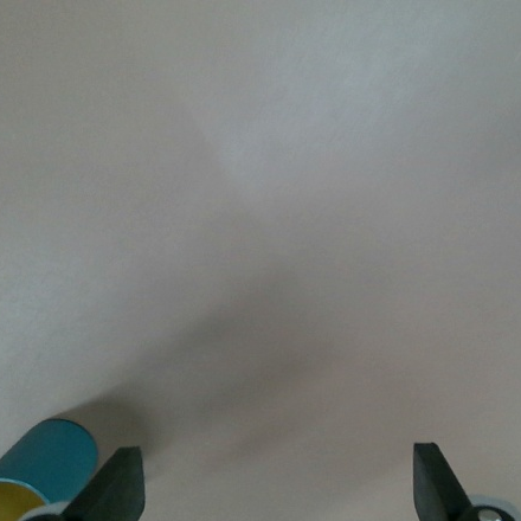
Please say distance from gripper finger tip until the cup at column 25, row 483. Report lengths in cm. Format: JSON
Answer: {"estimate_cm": 30.9}
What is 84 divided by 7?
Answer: It's 12
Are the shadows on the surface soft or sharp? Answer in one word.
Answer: Soft
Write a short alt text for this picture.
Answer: A blue and yellow cup-like object beside a dark gripper finger on a plain pale surface.
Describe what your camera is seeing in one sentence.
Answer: A plain, pale grey surface with soft shadows fills most of the view, with two dark gripper fingers at the bottom edge and a blue cup-like object with a yellow inside at the lower left.
